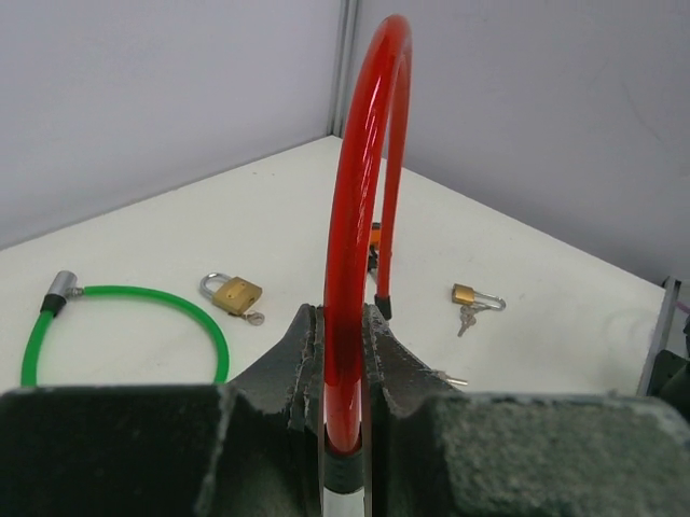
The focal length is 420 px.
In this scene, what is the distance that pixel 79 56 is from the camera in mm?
527

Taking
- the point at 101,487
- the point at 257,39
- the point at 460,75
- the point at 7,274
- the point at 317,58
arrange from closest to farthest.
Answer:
the point at 101,487 < the point at 7,274 < the point at 257,39 < the point at 460,75 < the point at 317,58

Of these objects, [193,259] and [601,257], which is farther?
[601,257]

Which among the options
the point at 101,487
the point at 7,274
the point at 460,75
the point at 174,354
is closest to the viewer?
the point at 101,487

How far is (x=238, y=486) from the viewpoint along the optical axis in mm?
44

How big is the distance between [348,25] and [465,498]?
95.8cm

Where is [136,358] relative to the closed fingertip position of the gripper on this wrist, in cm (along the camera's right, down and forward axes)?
(-21.8, 8.1, 28.8)

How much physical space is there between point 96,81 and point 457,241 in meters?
0.57

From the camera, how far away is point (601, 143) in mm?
675

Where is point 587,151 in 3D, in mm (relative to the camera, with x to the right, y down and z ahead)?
(399, -185, 693)

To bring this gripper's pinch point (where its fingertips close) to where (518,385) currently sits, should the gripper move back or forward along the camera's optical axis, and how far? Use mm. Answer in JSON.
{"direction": "forward", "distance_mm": 329}

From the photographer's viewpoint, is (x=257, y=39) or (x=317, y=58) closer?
(x=257, y=39)

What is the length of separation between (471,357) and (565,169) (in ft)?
1.38

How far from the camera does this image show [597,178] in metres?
0.70

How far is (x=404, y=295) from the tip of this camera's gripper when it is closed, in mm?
429

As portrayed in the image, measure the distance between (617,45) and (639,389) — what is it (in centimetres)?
48.4

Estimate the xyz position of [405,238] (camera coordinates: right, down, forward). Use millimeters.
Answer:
(96, -39, 675)

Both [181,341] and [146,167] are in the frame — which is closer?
[181,341]

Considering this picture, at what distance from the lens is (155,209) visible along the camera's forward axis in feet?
2.11

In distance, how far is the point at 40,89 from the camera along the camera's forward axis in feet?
1.68

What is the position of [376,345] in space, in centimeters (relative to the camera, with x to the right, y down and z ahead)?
(0.8, 2.0, 10.3)

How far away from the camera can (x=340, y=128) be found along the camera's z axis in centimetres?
98.5

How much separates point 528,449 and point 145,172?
0.74 meters

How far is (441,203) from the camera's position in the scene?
778 mm

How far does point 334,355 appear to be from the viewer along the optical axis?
0.421 feet

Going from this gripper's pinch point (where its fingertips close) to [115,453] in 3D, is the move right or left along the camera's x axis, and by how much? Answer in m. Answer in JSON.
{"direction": "left", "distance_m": 0.017}

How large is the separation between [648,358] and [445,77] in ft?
1.87
